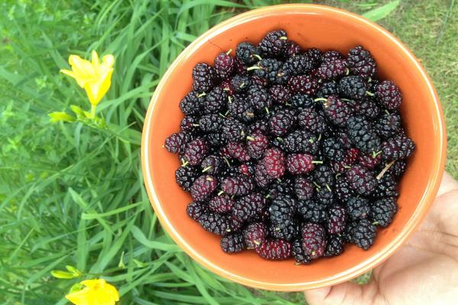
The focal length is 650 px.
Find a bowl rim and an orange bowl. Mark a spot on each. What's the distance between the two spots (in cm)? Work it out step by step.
Bowl rim: at (359, 267), depth ≈ 32.9 cm
Orange bowl: at (308, 36), depth ≈ 36.7 cm
Offset in the image plane ≈ 12.5 cm
Depth offset = 36.7 - 32.9 = 3.8 cm
Straight-line distance = sqrt(offset in the image plane^2 + depth offset^2) = sqrt(12.5^2 + 3.8^2) = 13.1 cm
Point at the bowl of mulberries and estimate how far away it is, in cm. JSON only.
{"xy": [293, 146], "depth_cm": 34.7}
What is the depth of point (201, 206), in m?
0.357
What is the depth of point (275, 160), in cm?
34.2
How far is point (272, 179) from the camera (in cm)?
34.9
